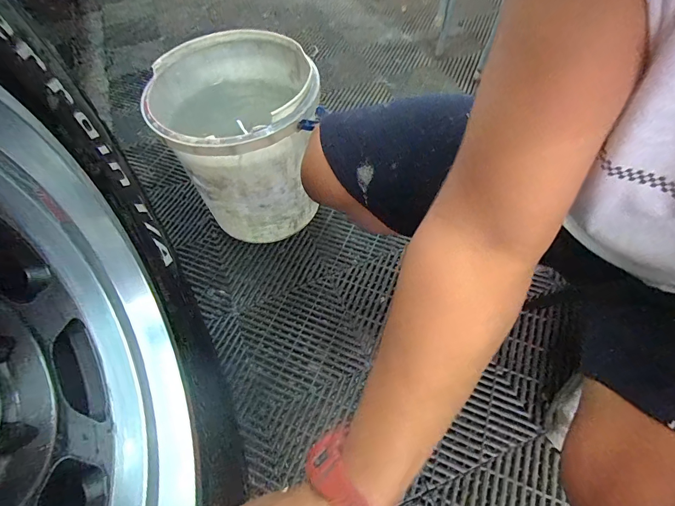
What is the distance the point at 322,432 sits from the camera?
1.968 ft

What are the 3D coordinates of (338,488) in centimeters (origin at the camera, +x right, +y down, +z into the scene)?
(0.1, 17.2, 26.7)

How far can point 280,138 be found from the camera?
58.1 cm

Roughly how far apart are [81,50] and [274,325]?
4.673 ft

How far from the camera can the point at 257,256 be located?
80.4cm

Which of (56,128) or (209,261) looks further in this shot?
(209,261)

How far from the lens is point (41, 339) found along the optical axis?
35.3 centimetres

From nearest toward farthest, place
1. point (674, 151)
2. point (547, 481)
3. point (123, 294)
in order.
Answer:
point (674, 151) → point (123, 294) → point (547, 481)

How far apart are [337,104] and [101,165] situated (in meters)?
0.833

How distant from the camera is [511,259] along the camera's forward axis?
261mm

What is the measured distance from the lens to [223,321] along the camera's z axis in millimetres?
718

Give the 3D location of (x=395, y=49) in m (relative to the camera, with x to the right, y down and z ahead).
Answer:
(0.202, -0.706, 1.265)

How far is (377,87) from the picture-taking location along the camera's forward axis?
1.159m

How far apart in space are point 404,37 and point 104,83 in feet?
3.427

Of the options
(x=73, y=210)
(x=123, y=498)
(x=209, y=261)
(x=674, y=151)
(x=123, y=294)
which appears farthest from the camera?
(x=209, y=261)

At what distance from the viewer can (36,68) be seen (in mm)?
342

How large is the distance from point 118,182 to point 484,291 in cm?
44.9

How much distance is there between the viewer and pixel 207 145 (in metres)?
0.551

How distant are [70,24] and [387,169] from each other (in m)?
1.711

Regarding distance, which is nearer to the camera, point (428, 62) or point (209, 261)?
point (209, 261)

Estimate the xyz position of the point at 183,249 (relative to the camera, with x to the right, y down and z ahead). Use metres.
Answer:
(-0.342, -0.008, 0.813)

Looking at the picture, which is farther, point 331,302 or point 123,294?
point 331,302

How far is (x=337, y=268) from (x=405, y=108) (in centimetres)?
39.5
